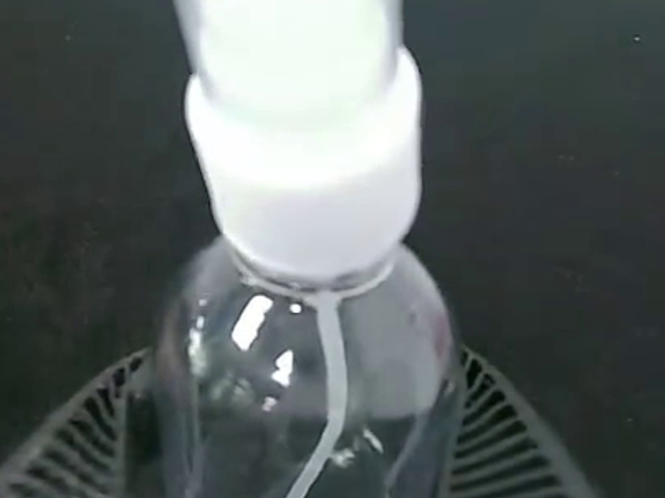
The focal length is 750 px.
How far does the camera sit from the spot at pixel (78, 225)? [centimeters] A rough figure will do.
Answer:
Approx. 22cm
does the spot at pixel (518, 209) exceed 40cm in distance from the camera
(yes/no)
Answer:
No
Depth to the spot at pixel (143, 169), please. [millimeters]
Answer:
Approx. 240mm
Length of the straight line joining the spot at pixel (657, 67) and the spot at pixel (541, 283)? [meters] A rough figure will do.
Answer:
Approx. 0.13m
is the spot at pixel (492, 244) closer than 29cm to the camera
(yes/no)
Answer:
Yes
